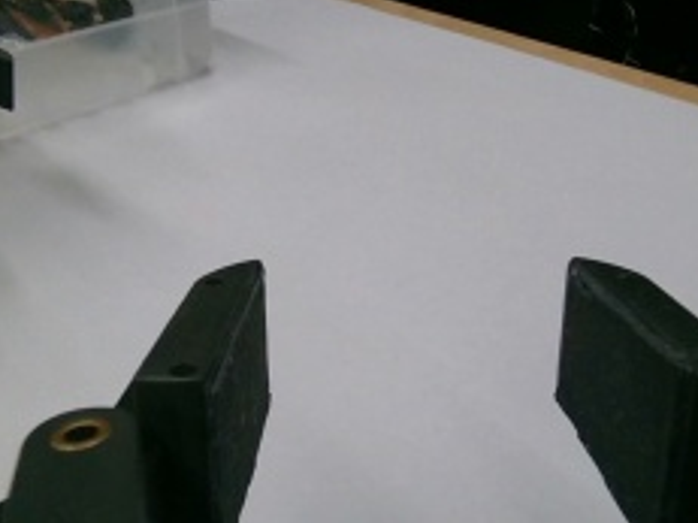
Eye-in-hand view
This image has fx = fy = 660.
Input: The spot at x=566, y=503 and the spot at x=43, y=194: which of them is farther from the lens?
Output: The spot at x=43, y=194
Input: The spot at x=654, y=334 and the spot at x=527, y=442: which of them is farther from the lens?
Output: The spot at x=527, y=442
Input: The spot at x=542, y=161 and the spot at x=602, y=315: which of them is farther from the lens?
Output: The spot at x=542, y=161
